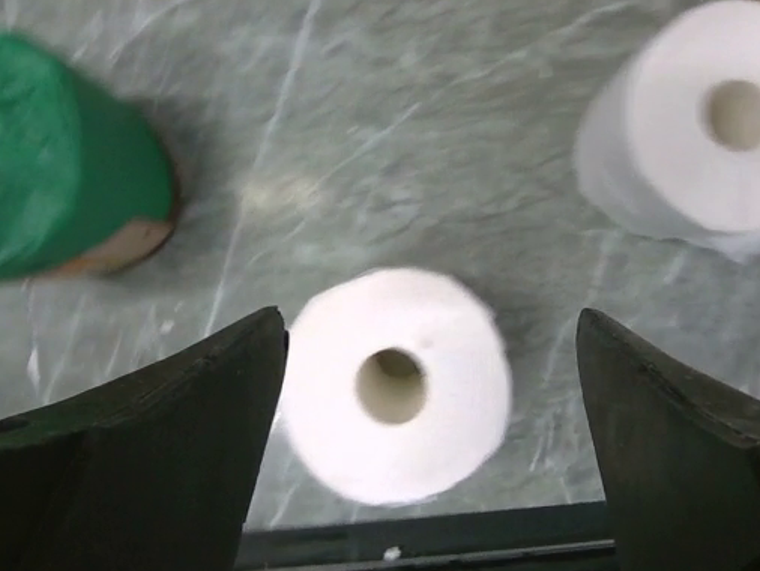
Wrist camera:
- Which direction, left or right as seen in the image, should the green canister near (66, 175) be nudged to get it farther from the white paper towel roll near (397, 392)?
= left
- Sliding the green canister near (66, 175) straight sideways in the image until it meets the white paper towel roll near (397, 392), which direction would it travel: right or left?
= right
